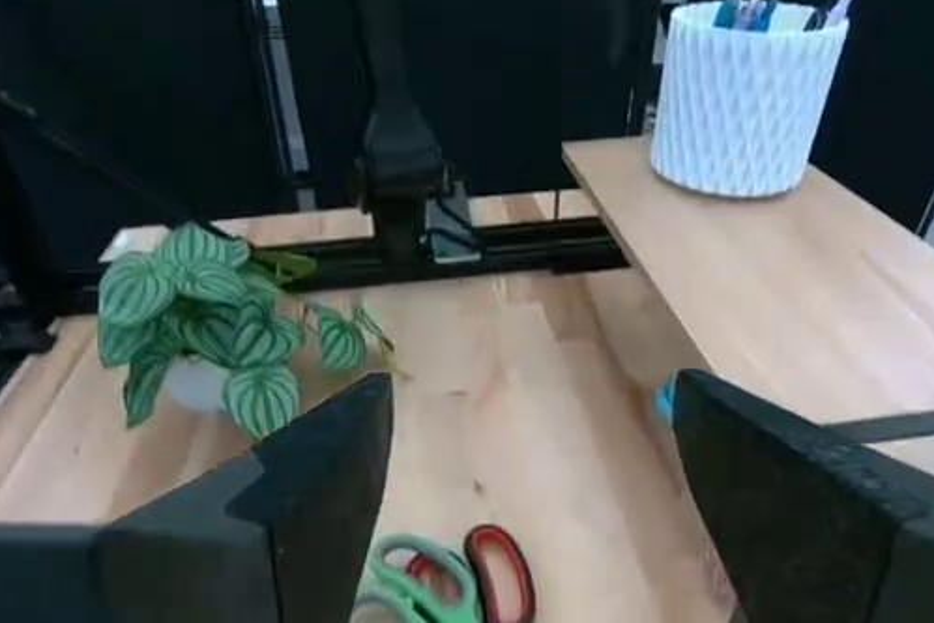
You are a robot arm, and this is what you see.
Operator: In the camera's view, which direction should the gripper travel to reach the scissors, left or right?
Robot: Left
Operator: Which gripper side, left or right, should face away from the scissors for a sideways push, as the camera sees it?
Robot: Right
